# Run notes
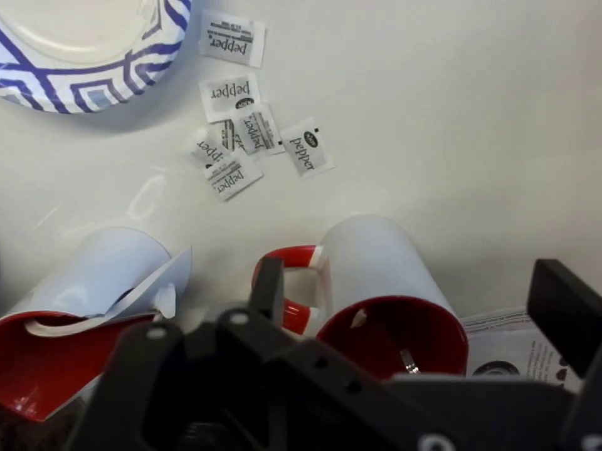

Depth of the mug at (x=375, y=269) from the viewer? approx. 10.3 in
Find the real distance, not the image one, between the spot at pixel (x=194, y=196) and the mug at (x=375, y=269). approx. 5.6 in
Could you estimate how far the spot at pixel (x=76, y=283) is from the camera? approx. 10.6 in
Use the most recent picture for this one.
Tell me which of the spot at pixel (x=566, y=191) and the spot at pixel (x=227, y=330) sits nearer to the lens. the spot at pixel (x=227, y=330)
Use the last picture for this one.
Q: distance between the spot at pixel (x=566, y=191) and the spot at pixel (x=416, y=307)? approx. 6.0 in
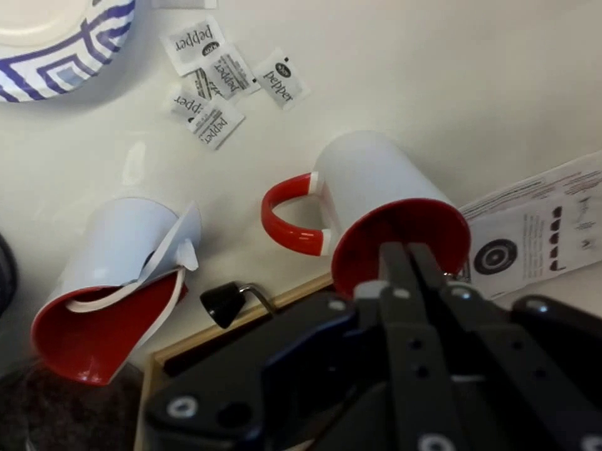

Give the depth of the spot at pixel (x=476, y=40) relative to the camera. approx. 12.7 in
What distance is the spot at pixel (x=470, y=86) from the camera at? approx. 13.4 in
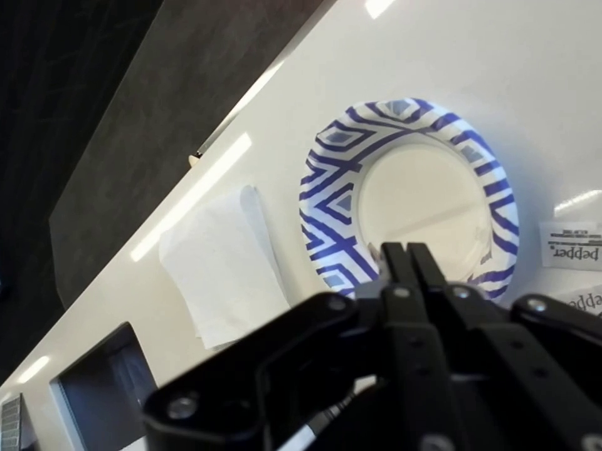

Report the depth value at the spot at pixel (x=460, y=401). approx. 3.4 in
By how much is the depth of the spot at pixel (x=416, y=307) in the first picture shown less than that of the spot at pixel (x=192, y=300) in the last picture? 8.8 in
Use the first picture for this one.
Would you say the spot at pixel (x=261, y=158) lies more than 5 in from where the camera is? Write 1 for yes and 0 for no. 1
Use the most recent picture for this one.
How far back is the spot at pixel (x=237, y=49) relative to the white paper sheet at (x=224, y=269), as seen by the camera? approx. 45.8 in
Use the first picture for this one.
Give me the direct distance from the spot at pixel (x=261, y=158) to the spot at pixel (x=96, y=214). approx. 5.0 in
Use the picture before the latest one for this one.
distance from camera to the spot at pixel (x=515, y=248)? approx. 17.3 in
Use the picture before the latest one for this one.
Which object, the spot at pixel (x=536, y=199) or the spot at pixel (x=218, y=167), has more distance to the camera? the spot at pixel (x=536, y=199)
